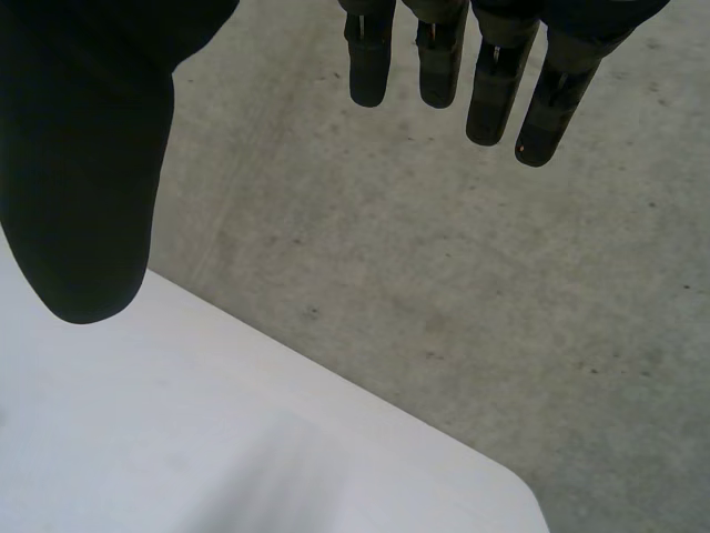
Question: What's the depth to point (x=453, y=327)?
Answer: 0.697 m

Question: Give me the range from the camera to point (x=310, y=190).
Answer: 0.699 m

Question: Can you tell how much farther the camera is from point (x=432, y=212) than from point (x=213, y=469)?
Answer: 0.266 m

Question: What's the camera depth reading for point (x=160, y=269)?
Answer: 0.756 m

Question: What's the 3D distance point (x=310, y=190) to point (x=453, y=327)?
Answer: 0.315 m

Question: Tell me how far into the scene point (x=384, y=178) sits, measured from the camera.
Answer: 0.680 m

